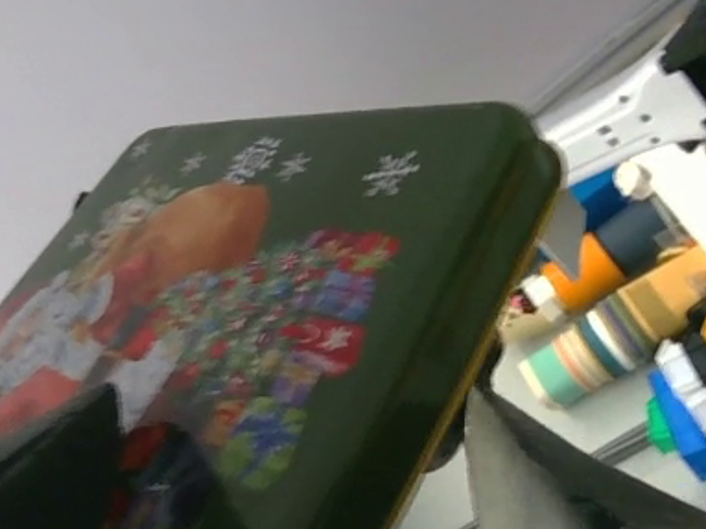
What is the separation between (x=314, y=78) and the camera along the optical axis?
0.714m

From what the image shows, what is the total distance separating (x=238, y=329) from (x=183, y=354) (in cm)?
1.4

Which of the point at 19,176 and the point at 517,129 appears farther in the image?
the point at 19,176

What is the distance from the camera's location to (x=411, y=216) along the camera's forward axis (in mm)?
134

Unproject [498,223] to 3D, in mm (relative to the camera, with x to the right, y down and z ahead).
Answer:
(25, -7, 127)

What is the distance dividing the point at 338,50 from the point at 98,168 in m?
0.264

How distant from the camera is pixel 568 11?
746 millimetres

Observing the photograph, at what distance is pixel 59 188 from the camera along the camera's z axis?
72.7cm

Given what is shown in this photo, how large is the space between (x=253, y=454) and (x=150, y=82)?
0.611m

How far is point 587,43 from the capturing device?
0.780m

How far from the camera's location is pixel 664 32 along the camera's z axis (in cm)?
73.6

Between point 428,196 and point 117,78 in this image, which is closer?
point 428,196

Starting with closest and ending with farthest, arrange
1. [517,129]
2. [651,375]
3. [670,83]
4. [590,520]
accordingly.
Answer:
[590,520] → [517,129] → [670,83] → [651,375]

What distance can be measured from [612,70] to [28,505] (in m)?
0.755

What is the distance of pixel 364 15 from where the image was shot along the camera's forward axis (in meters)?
0.680

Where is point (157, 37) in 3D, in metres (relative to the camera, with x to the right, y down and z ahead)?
(-0.172, -0.198, 0.637)

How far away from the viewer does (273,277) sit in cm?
14.6

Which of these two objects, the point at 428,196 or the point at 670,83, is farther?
the point at 670,83

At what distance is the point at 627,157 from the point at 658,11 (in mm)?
318

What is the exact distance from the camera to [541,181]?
13.4cm

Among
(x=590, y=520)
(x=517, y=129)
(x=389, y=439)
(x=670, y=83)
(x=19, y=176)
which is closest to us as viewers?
(x=590, y=520)

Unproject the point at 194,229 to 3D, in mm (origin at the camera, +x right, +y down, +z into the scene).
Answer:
(-40, -9, 179)

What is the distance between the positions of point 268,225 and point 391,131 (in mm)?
34
